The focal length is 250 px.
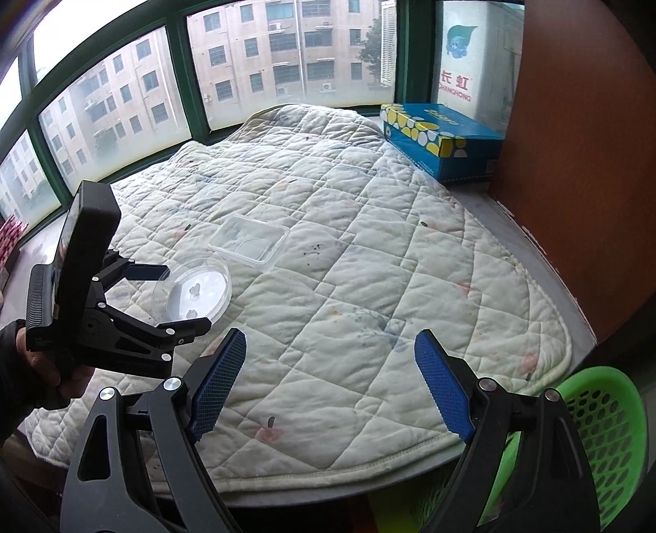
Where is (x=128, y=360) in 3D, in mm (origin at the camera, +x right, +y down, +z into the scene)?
(-132, 62, 117)

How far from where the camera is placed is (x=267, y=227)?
316 mm

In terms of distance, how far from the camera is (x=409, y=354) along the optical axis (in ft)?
0.645

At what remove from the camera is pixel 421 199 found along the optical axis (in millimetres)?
332

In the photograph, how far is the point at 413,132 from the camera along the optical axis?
1.205 ft

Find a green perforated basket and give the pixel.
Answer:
(606,442)

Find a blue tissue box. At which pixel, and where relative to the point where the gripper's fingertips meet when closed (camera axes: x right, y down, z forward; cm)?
(438, 139), offset (15.5, -21.8, 17.9)

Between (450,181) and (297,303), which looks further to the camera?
(450,181)

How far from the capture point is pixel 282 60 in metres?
0.496

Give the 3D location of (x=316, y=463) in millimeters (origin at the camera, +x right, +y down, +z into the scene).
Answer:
(-10, 145, 143)

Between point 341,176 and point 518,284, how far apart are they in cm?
29.8

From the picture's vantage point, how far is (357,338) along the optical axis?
0.212m

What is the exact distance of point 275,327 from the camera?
22.4 cm

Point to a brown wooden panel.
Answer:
(574, 163)

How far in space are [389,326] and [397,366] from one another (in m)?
0.038

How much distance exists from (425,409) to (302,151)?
0.470 meters

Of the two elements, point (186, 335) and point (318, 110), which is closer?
point (186, 335)

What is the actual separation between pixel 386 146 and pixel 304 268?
0.333 m

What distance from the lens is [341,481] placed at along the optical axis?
13.2 centimetres

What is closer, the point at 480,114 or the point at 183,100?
the point at 183,100
